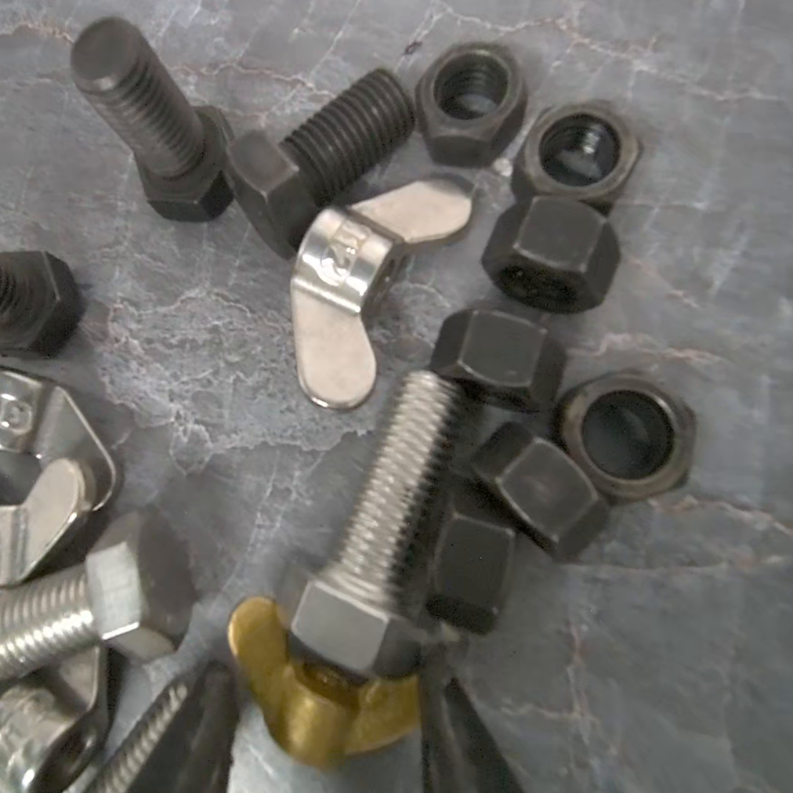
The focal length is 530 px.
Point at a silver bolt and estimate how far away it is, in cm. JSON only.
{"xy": [396, 491], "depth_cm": 9.6}
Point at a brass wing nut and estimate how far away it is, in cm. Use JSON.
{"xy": [331, 720], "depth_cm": 9.3}
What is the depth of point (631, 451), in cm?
9.7
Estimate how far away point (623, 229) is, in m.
0.110
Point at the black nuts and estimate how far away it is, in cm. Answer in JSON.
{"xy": [538, 483], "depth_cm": 8.6}
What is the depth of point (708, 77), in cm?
11.1
